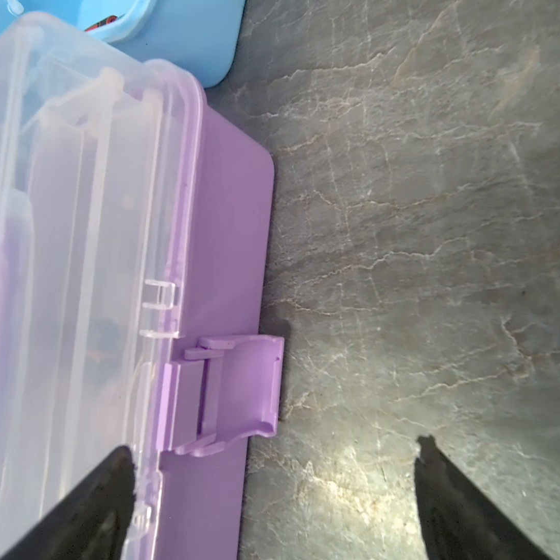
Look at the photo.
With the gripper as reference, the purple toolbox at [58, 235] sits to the left.
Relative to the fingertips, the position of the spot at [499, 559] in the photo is lower.
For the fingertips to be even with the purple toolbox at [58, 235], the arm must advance 2.0 inches.
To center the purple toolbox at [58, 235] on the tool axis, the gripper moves 2.9 inches left and 1.8 inches up.
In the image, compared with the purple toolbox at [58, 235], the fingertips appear lower.
